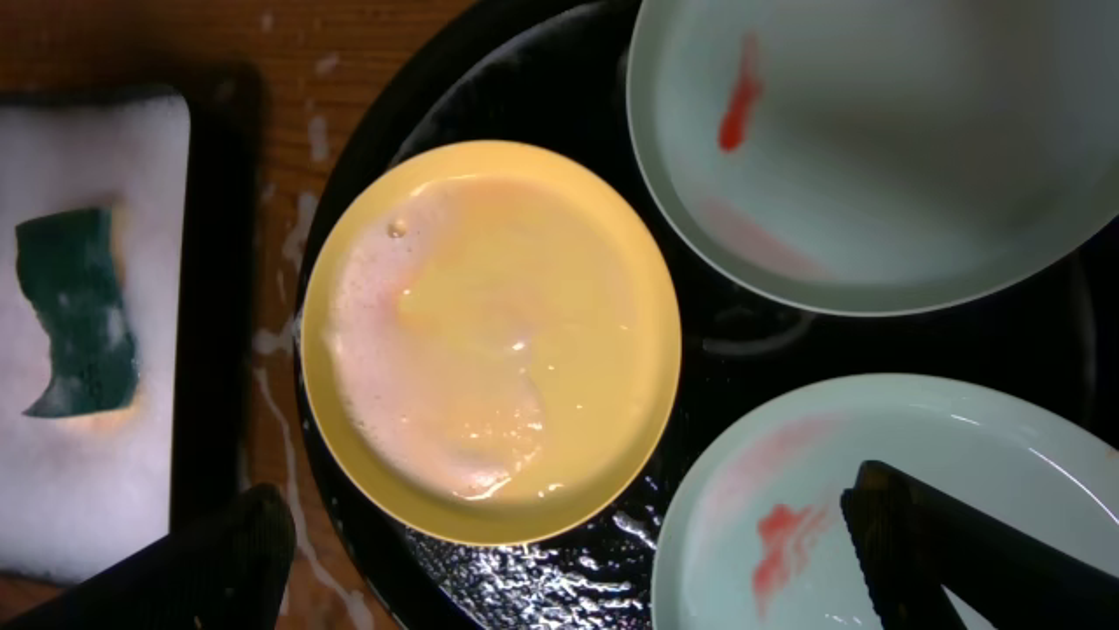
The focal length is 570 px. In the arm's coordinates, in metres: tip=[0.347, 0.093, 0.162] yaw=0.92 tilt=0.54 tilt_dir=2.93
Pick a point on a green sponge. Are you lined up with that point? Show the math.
Green sponge: at (63, 263)
Spot straight below the gripper: (646, 413)
Gap right in the image ≈ -0.318 m
Gap up in the image ≈ 0.073 m
Image right, in the arm's axes = (cos(yaw), sin(yaw)) = (cos(0.92), sin(0.92)) = (0.606, 0.796)
Image up, in the arm's axes = (-sin(yaw), cos(yaw)) = (-0.796, 0.606)
Move = gap right · image right + gap up · image up = -0.318 · (0.606, 0.796) + 0.073 · (-0.796, 0.606) = (-0.251, -0.209) m
New position = tip + move = (0.347, 0.093) + (-0.251, -0.209) = (0.096, -0.116) m
Length of the move = √((-0.251)² + (-0.209)²) = 0.327 m
Lined up (within 0.02 m)? 0.327 ≥ 0.02, so no
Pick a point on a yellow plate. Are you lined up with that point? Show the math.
Yellow plate: at (472, 524)
Spot straight below the gripper: (646, 413)
Gap right in the image ≈ -0.082 m
Gap up in the image ≈ -0.055 m
Image right, in the arm's axes = (cos(yaw), sin(yaw)) = (cos(0.92), sin(0.92)) = (0.606, 0.796)
Image up, in the arm's axes = (-sin(yaw), cos(yaw)) = (-0.796, 0.606)
Move = gap right · image right + gap up · image up = -0.082 · (0.606, 0.796) + (-0.055) · (-0.796, 0.606) = (-0.006, -0.099) m
New position = tip + move = (0.347, 0.093) + (-0.006, -0.099) = (0.341, -0.006) m
Length of the move = √((-0.006)² + (-0.099)²) = 0.099 m
Lined up (within 0.02 m)? 0.099 ≥ 0.02, so no
